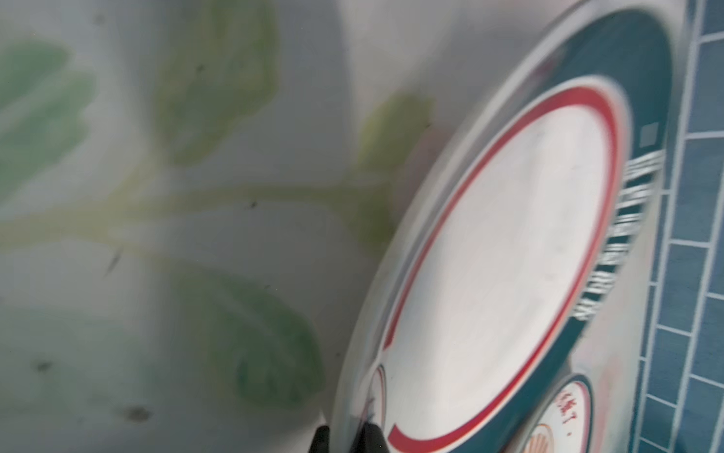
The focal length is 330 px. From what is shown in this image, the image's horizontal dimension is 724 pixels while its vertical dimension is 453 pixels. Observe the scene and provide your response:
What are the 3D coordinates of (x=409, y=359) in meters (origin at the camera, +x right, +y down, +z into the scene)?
(0.016, 0.043, 0.112)

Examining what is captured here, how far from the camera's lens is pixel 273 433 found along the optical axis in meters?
0.088

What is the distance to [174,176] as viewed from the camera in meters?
0.067

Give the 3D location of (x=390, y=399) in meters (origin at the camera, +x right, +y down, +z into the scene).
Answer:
(0.009, 0.055, 0.108)

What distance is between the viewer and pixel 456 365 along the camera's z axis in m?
0.134

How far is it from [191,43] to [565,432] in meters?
0.331

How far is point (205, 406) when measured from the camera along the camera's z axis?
7.5 centimetres

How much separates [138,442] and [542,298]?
0.590 ft

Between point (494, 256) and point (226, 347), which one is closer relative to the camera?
point (226, 347)

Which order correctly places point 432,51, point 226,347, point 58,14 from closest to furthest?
point 58,14 → point 226,347 → point 432,51

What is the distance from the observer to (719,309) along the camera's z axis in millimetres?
426

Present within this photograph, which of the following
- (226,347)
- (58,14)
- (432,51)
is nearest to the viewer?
(58,14)

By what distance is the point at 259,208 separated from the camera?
0.263ft

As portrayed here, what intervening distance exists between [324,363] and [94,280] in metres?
0.062

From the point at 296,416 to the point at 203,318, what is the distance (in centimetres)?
4.2

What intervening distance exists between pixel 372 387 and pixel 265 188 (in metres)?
0.058

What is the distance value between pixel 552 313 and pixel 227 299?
179mm

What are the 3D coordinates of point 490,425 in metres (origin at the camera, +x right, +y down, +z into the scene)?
(0.067, 0.099, 0.170)

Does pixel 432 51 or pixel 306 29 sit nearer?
pixel 306 29

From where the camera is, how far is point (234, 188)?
76 mm

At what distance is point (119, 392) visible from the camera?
0.063 m

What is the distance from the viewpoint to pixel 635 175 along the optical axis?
0.603ft

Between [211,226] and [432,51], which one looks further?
[432,51]
